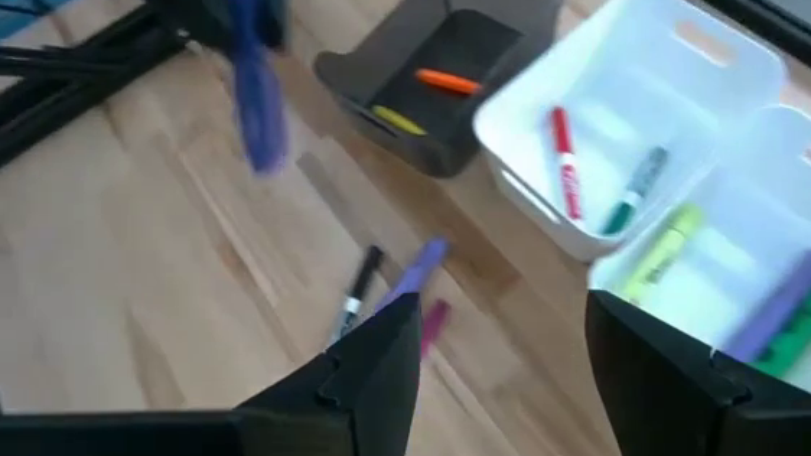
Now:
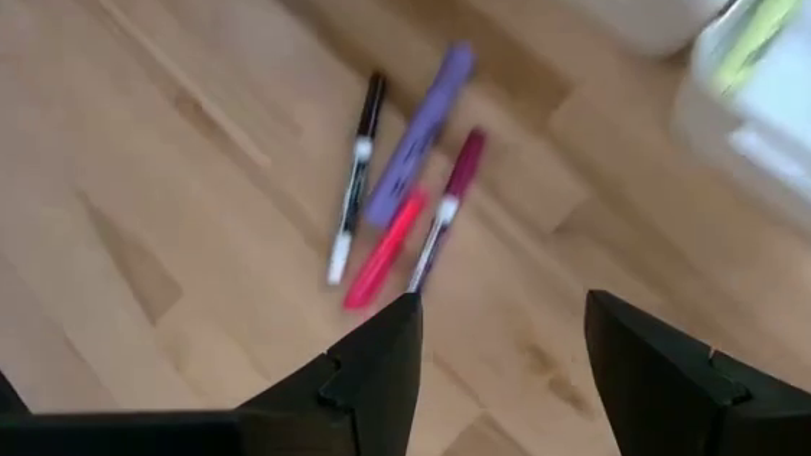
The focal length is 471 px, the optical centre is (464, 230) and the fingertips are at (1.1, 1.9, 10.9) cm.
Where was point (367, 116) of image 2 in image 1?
[360, 280]
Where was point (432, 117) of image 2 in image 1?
[408, 289]
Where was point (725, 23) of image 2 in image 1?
[618, 259]
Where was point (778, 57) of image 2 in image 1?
[671, 281]
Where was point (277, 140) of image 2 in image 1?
[289, 287]
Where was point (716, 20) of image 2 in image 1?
[613, 254]
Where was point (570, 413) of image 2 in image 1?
out of view
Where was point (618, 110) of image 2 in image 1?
[552, 299]
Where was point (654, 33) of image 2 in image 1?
[577, 250]
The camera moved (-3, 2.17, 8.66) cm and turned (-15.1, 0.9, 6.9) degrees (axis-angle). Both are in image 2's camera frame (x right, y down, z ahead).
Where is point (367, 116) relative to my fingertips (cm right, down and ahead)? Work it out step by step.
In image 1: (360, 280)
Lens distortion: small
With the camera's turn undone = (360, 280) rotated by (15.1, -0.9, -6.9) degrees = (351, 168)
Disparity in y = 168 - 116 = 52 px
Pixels from centre = 168 - 230 = -62 px
Depth = (focal length · move down - pixels from centre · move ahead) / disparity = (471 · 2.17 - (-62) · 8.66) / 52 = (1022.07 - (-536.92)) / 52 = 1558.99 / 52 = 30.0 cm
Right of the camera = (x - centre x) · depth / focal length = (367 - 464) · 30.0 / 471 = -6.2 cm
Down from the camera = (y - centre y) · depth / focal length = (116 - 230) · 30.0 / 471 = -7.3 cm
From the fingertips = (right, down, depth) - fingertips = (-6.2, -7.3, 30.0) - (1.1, 1.9, 10.9) = (-7.3, -9.2, 19.1) cm
Between the fingers? no
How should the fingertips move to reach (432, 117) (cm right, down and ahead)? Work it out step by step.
In image 1: (408, 289)
Lens distortion: small
With the camera's turn undone = (408, 289) rotated by (15.1, -0.9, -6.9) degrees = (400, 171)
Disparity in y = 171 - 117 = 54 px
Pixels from centre = 171 - 230 = -59 px
Depth = (focal length · move down - pixels from centre · move ahead) / disparity = (471 · 2.17 - (-59) · 8.66) / 54 = (1022.07 - (-510.94)) / 54 = 1533.01 / 54 = 28.4 cm
Right of the camera = (x - centre x) · depth / focal length = (432 - 464) · 28.4 / 471 = -1.9 cm
Down from the camera = (y - centre y) · depth / focal length = (117 - 230) · 28.4 / 471 = -6.8 cm
From the fingertips = (right, down, depth) - fingertips = (-1.9, -6.8, 28.4) - (1.1, 1.9, 10.9) = (-3.0, -8.7, 17.5) cm
Between the fingers? no
